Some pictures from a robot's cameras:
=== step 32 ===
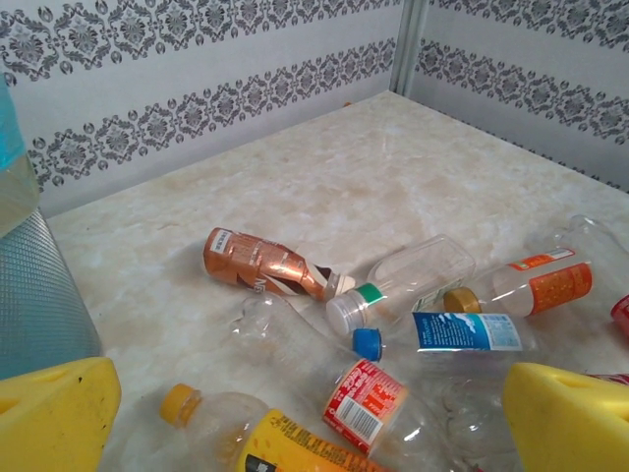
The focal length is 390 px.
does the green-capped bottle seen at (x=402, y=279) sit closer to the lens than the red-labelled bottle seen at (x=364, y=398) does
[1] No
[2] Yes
[1]
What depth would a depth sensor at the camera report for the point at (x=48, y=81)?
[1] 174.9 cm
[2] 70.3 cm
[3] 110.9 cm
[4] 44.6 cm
[4]
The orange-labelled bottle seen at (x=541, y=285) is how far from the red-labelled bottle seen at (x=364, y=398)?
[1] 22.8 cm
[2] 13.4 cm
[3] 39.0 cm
[1]
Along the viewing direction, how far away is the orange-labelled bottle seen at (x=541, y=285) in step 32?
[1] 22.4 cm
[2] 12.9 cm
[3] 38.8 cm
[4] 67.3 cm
[3]
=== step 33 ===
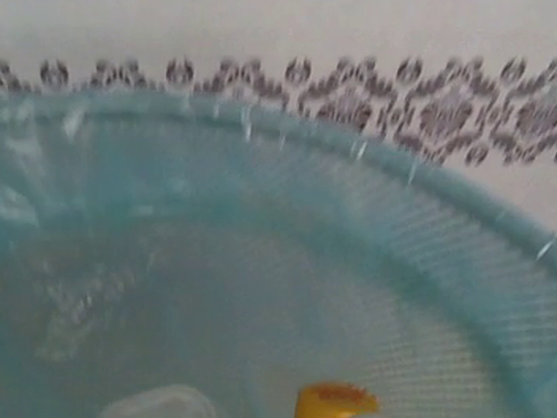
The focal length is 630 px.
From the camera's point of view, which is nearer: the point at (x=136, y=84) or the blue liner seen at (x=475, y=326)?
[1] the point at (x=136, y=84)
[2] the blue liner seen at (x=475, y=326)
[2]
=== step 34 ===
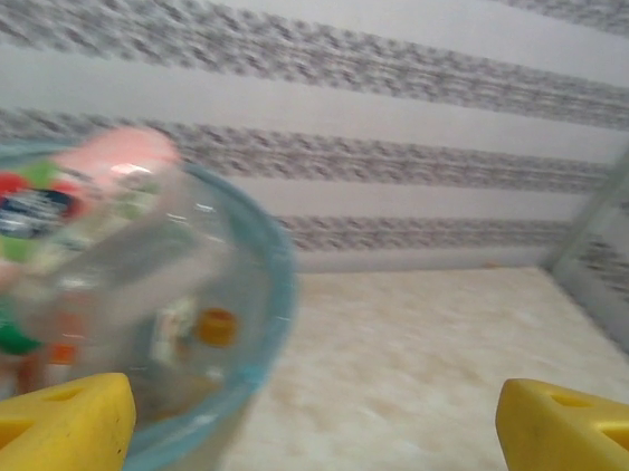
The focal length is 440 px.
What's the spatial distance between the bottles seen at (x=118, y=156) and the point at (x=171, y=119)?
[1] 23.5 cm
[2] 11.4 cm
[1]
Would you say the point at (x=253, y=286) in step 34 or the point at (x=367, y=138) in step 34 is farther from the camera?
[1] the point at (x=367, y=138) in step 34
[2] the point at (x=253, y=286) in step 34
[1]
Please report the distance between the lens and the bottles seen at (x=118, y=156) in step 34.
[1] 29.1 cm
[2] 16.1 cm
[1]
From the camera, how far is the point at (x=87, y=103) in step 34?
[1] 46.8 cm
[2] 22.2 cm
[1]
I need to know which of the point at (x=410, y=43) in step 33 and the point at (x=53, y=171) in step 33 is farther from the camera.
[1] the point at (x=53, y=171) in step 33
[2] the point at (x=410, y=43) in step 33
[2]
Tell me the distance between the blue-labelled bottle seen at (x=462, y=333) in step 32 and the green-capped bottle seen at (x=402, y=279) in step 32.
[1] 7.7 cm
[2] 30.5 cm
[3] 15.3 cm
[1]
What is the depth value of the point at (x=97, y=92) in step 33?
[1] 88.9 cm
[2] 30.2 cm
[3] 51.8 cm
[2]
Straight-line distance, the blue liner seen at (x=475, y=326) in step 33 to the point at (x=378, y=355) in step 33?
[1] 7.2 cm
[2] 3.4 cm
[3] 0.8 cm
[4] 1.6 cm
[2]
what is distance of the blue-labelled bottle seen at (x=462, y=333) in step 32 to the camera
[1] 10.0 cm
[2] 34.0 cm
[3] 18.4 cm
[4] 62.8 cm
[2]
